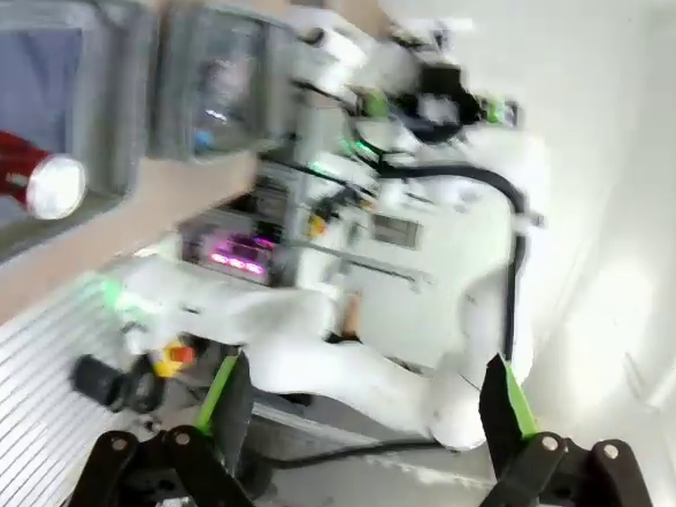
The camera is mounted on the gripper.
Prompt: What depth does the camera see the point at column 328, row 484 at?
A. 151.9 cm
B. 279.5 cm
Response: B

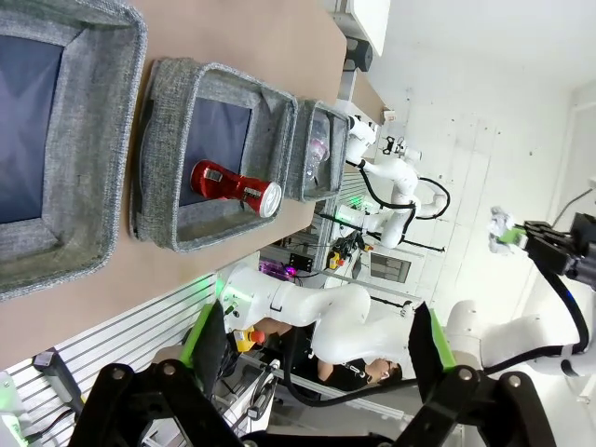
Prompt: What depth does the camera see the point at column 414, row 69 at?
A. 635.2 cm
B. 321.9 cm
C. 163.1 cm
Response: B

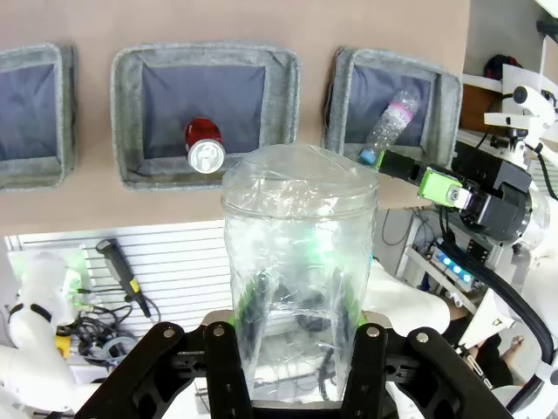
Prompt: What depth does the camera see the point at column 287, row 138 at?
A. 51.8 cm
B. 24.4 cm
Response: A

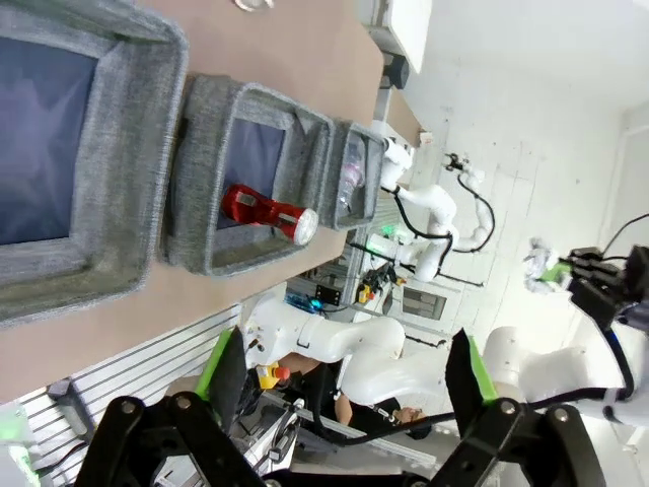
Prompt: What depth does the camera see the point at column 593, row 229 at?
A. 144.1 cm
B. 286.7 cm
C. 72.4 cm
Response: B

